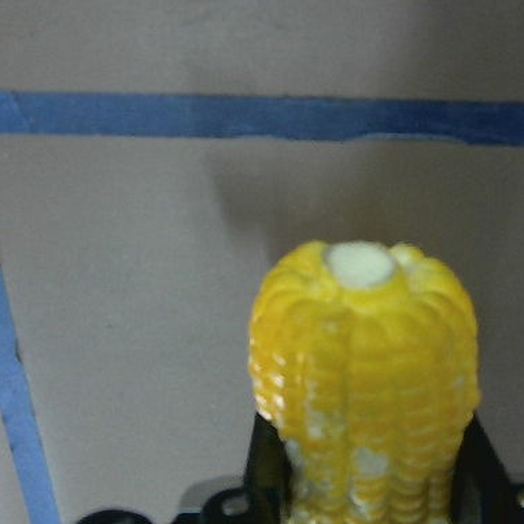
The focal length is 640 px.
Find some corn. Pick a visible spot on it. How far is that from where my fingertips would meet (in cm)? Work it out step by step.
Where the fingertips would meet: at (363, 447), depth: about 16.0 cm
Corn: at (362, 327), depth: about 11.6 cm
Forward = object depth - fingertip depth = 11.6 - 16.0 = -4.4 cm
Right of the fingertips: about -0.3 cm
Down from the fingertips: about -3.8 cm
Distance = sqrt(forward^2 + right^2 + down^2) = sqrt((-4.4)^2 + (-0.3)^2 + (-3.8)^2) = 5.8 cm
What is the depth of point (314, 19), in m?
0.133
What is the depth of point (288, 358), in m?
0.119
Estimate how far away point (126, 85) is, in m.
0.141
